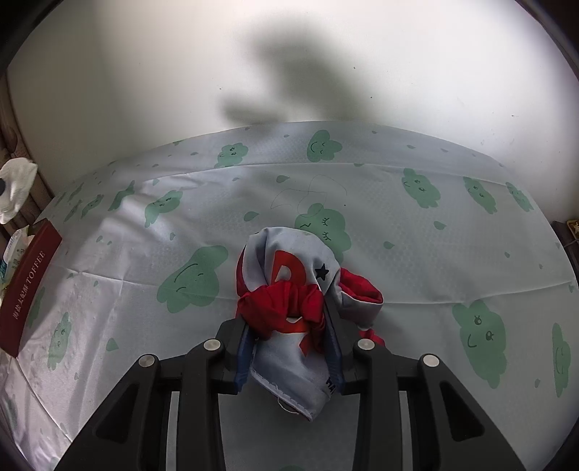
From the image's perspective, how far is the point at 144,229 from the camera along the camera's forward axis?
0.665 feet

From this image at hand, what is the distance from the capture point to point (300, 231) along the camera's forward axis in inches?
5.03

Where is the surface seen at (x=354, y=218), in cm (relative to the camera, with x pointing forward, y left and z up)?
(17.9, -5.5, 2.4)

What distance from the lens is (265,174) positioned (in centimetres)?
23.9

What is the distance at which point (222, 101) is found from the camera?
29.4 centimetres

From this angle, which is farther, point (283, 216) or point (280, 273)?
point (283, 216)

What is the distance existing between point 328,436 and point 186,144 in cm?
42.7

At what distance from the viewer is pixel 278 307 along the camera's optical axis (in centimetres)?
9.6

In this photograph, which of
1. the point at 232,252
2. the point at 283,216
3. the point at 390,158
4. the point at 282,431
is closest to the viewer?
the point at 282,431

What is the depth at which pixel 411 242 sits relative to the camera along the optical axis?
156 mm

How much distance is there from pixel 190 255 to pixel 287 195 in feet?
0.344

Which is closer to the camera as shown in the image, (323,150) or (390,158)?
(390,158)

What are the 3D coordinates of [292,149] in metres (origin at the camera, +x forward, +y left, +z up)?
(0.268, -0.005, 0.124)

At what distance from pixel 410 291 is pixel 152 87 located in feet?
1.549

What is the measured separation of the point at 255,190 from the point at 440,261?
0.181m

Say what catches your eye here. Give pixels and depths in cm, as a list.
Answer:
- red-and-grey cloth (289,290): 10.4 cm

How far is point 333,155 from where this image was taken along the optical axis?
25.0 centimetres

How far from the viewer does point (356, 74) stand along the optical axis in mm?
234
